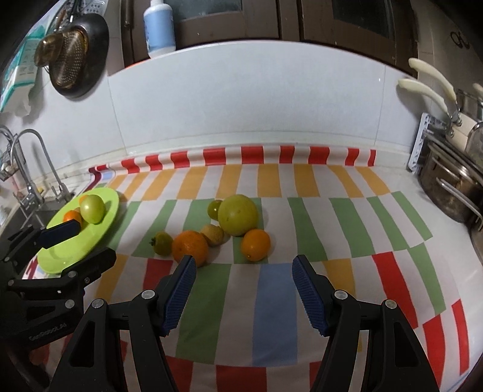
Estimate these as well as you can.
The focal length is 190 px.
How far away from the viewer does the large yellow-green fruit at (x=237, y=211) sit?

The range from the camera to the large yellow-green fruit at (x=237, y=211) is 20.4 centimeters.

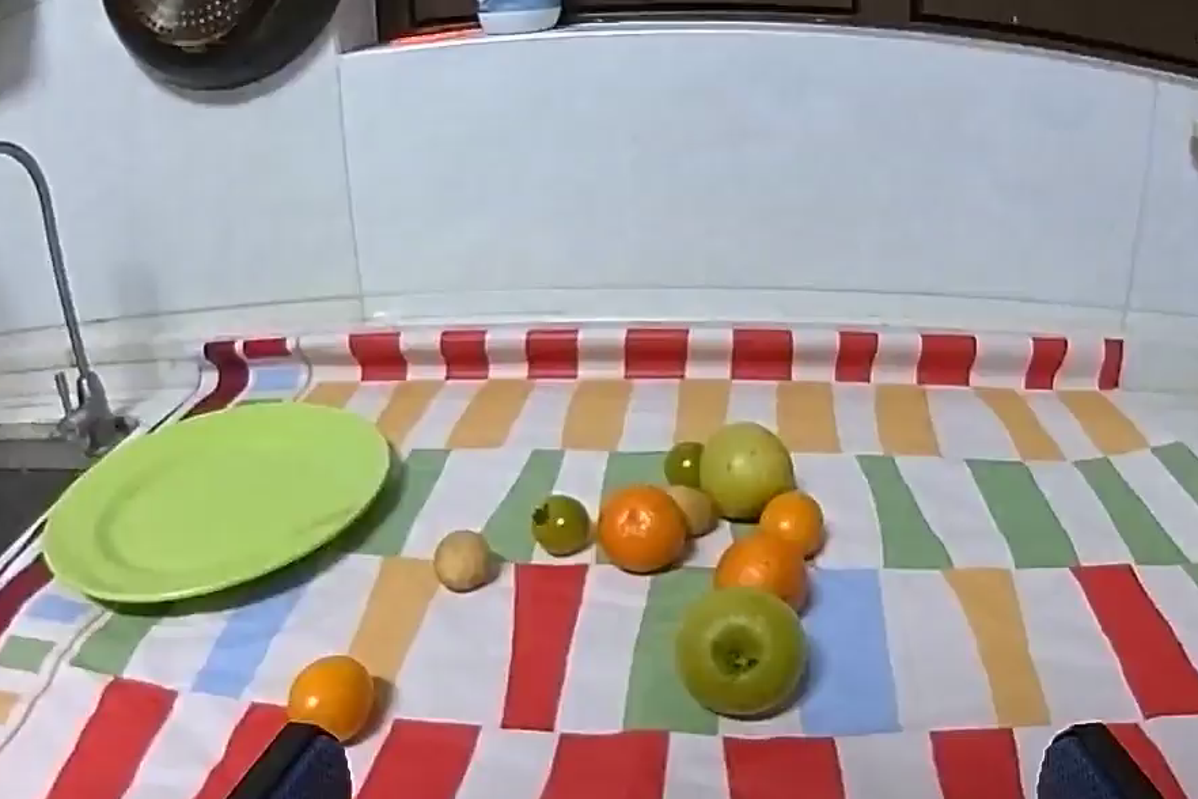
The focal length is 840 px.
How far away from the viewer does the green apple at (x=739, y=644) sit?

The range from the camera to the green apple at (x=739, y=644) is 30.1 centimeters.

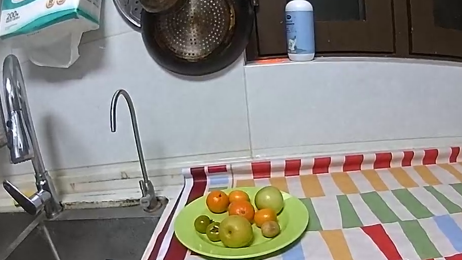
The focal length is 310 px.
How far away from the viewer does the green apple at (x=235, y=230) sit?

The range from the camera to the green apple at (x=235, y=230) is 43.1 centimeters.

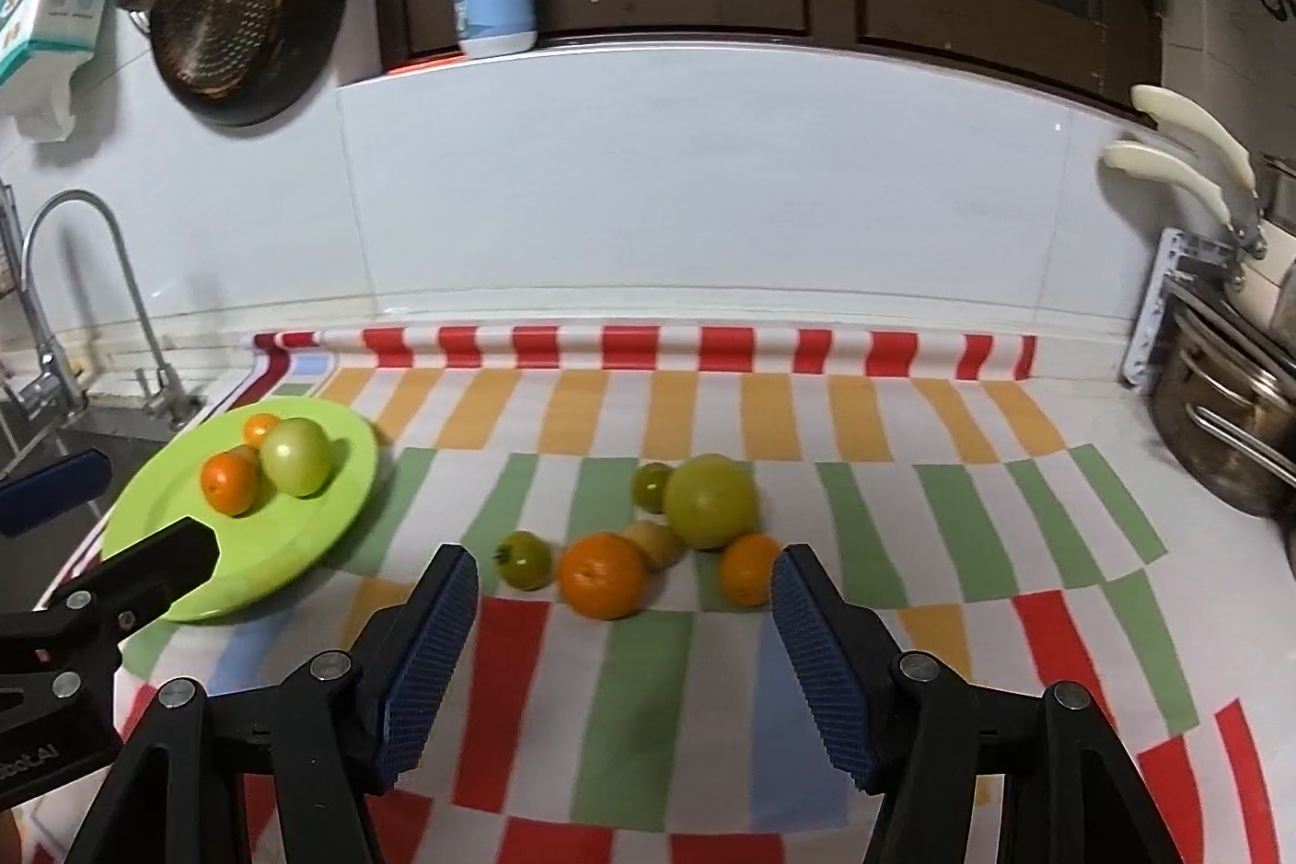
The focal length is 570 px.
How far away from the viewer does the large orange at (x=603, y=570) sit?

The range from the camera to the large orange at (x=603, y=570) is 24.3 centimeters.

